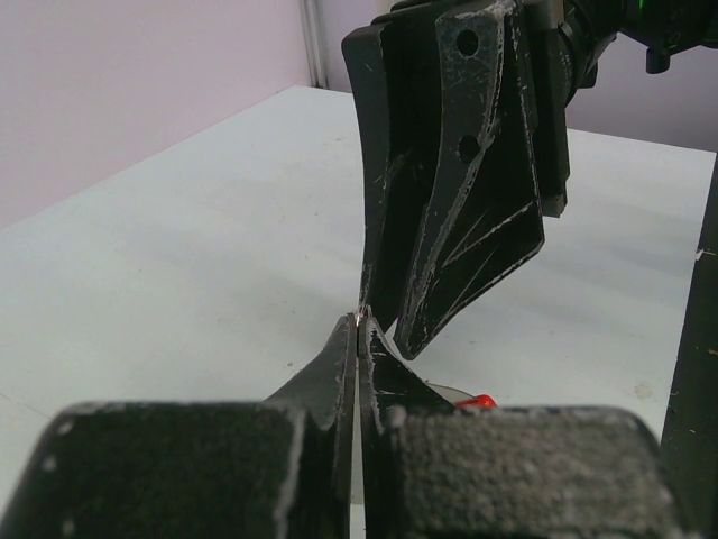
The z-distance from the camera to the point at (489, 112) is 14 centimetres.
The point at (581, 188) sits 51 centimetres from the camera.
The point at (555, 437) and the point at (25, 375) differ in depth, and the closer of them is the point at (555, 437).
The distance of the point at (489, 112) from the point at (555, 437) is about 13 centimetres.
